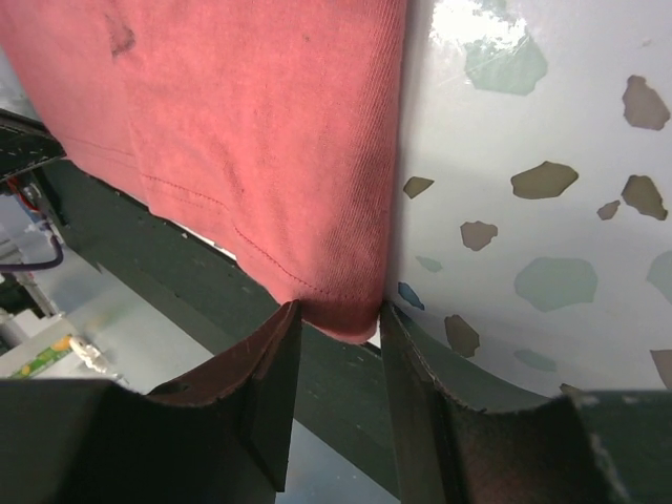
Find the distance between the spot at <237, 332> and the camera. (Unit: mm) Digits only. 245
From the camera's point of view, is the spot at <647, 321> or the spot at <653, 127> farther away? spot at <647, 321>
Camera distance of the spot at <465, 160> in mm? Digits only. 98
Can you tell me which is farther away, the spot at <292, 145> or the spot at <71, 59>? spot at <71, 59>
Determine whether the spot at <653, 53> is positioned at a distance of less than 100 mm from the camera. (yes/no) yes
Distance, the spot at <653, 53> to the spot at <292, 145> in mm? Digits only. 81
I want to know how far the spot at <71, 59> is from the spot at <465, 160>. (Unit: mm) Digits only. 185
